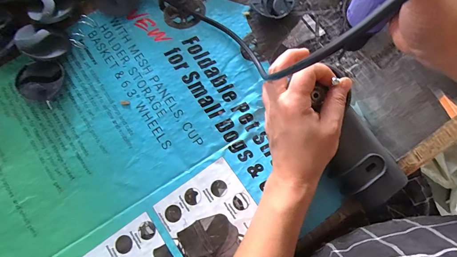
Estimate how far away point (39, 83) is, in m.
0.31
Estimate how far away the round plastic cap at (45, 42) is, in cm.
32.2
